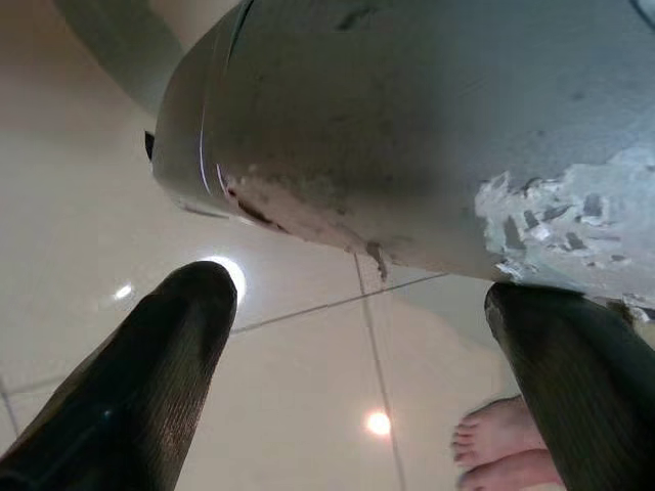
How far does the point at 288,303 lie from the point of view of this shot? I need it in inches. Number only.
23.8
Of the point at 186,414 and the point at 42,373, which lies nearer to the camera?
point at 186,414
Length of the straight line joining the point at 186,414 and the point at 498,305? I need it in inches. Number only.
2.7
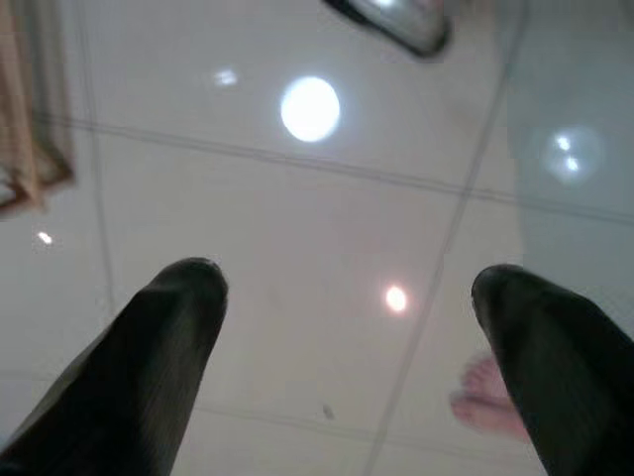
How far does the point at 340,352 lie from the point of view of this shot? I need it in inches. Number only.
31.9
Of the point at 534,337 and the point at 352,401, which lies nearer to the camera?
point at 534,337
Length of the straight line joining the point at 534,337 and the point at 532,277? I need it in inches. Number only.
0.7
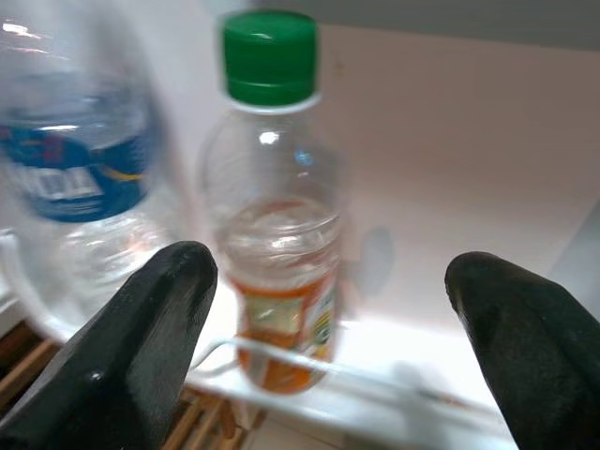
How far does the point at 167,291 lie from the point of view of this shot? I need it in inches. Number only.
2.8
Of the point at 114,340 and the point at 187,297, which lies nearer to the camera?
point at 114,340
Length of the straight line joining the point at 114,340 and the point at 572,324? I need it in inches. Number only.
3.0
